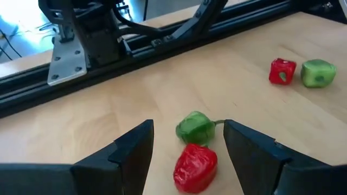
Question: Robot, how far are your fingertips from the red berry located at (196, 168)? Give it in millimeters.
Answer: 26 mm

